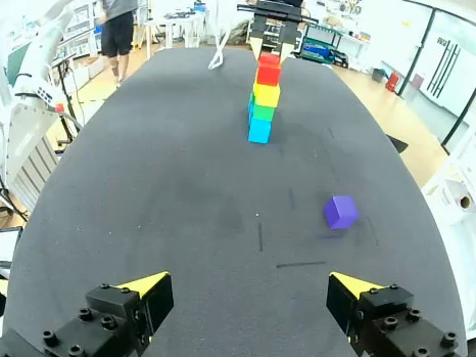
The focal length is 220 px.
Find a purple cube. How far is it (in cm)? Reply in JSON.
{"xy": [340, 210], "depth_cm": 24.2}
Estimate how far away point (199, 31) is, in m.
2.53
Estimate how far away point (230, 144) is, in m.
0.32
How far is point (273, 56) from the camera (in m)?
0.28
